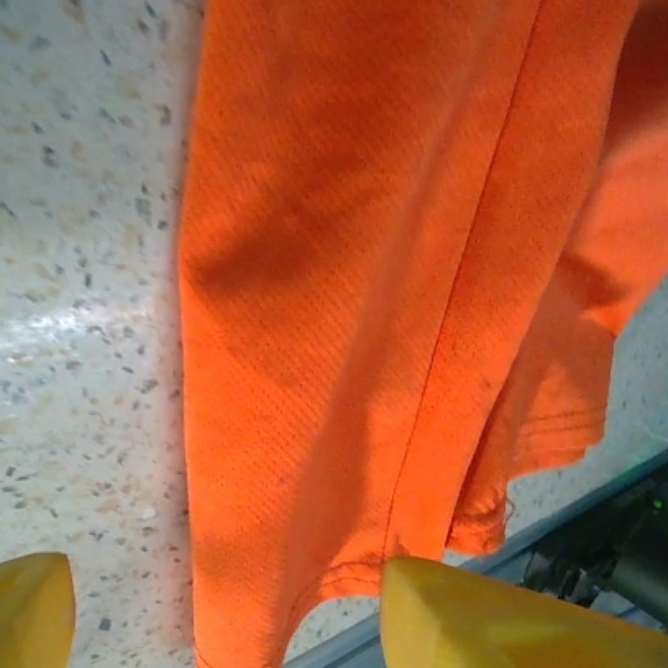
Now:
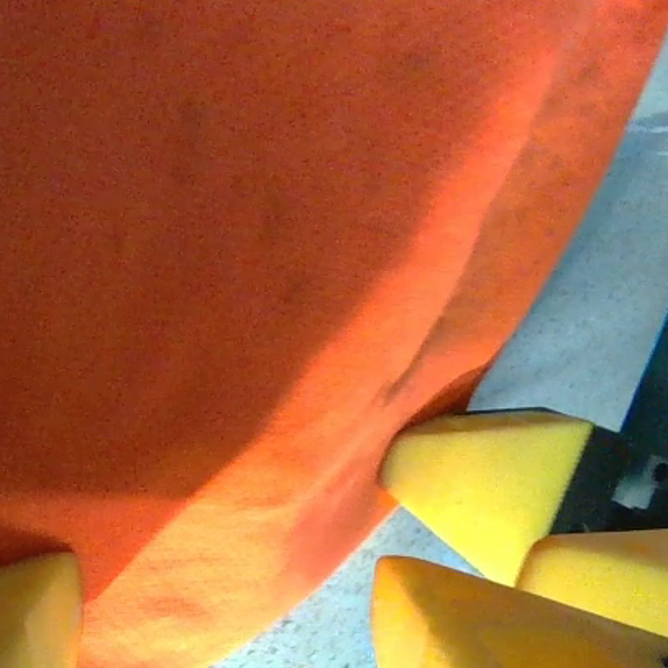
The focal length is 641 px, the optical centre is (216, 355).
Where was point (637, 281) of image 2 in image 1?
out of view
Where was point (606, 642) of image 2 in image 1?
on the gripper
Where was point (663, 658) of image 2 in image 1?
on the gripper
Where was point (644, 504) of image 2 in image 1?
out of view
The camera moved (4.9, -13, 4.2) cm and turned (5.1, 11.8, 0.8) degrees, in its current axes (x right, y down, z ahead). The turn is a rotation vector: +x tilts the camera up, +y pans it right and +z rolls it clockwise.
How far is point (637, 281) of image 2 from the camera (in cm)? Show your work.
Match in image 1: out of view, so can't triangulate
Depth ~ 36.0 cm
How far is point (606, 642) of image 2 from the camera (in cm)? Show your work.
Match in image 1: it moves with the camera, so can't triangulate
Depth ~ 6.6 cm
